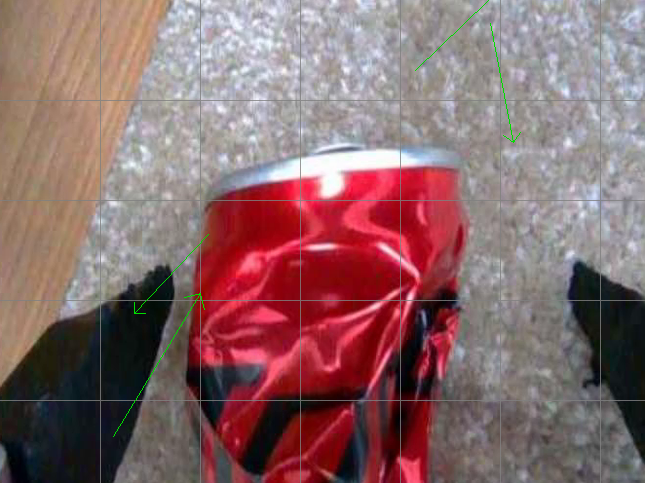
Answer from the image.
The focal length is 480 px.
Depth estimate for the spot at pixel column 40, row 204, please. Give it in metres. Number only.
0.14
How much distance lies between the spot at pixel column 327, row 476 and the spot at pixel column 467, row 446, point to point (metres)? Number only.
0.05
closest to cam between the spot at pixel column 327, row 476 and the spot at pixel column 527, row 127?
spot at pixel column 327, row 476
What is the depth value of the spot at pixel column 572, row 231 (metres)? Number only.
0.12
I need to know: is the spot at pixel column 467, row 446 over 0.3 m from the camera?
no
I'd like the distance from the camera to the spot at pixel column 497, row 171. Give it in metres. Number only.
0.13
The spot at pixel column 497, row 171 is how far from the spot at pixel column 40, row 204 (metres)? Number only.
0.13
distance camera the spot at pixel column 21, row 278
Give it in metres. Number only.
0.13
